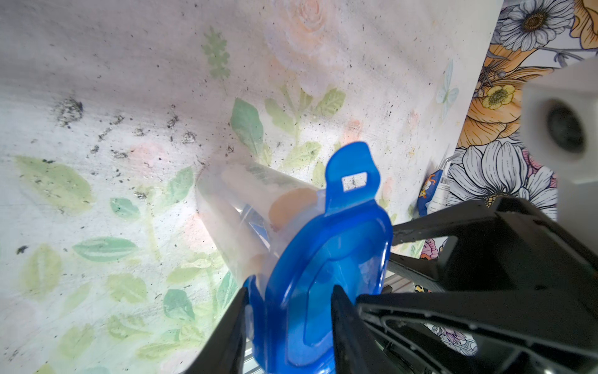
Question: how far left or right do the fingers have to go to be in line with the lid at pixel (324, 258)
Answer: Right: 1.3cm.

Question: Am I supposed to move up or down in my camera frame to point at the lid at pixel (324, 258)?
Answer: Up.

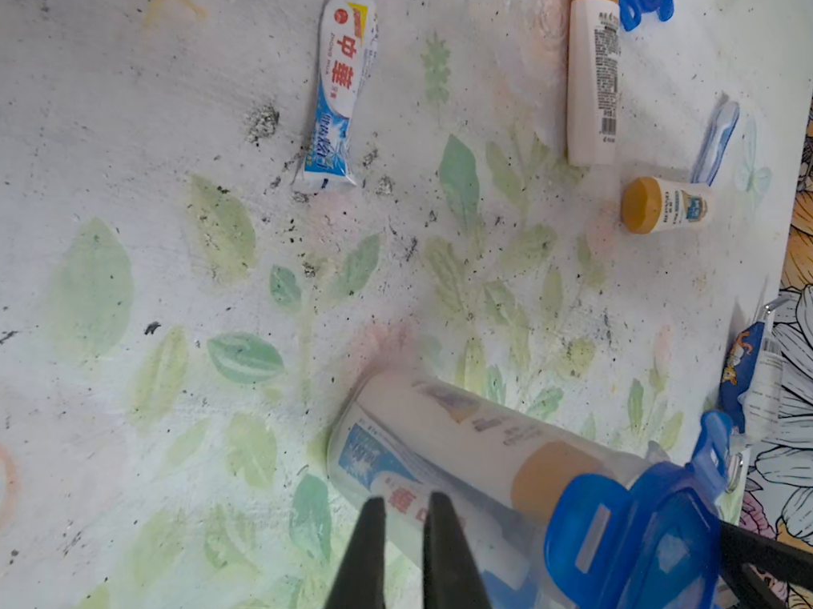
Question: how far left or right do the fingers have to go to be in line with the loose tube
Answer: Left: 3.0cm.

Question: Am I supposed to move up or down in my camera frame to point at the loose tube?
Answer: Up.

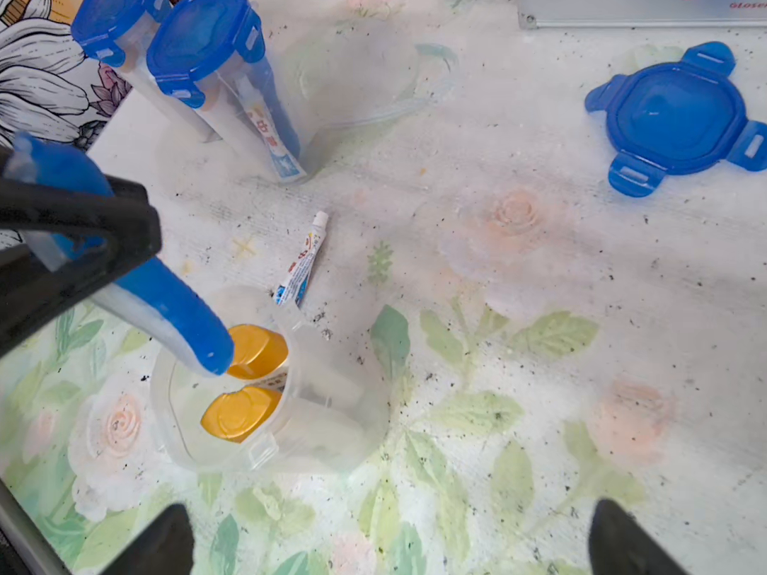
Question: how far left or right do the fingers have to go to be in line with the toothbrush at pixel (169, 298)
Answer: Left: 7.9cm.

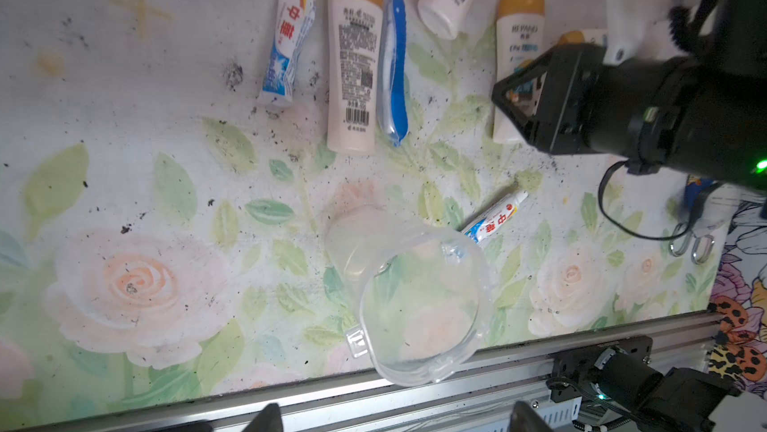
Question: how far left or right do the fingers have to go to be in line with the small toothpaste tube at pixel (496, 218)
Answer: Right: 9.9cm.

